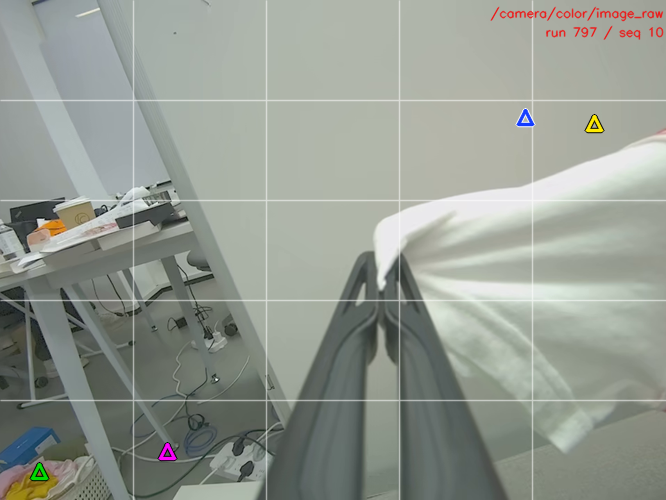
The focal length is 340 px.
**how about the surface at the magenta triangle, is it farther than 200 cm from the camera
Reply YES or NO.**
NO.

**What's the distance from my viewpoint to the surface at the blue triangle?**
41.0 cm.

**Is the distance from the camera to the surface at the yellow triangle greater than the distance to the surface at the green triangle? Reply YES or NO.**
NO.

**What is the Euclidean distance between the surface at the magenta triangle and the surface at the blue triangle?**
145.3 cm.

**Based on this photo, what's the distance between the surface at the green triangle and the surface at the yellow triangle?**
165.0 cm.

